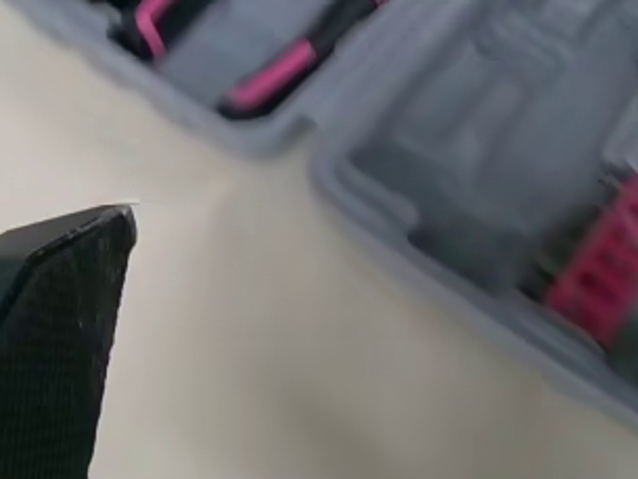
Relative to the camera, the spot at pixel (350, 157) sits at a depth of 8.4 inches.
Relative to the camera, the spot at pixel (335, 137) sits at a depth of 8.4 inches.
The range from the camera to the spot at pixel (44, 275) is 3.0 inches.
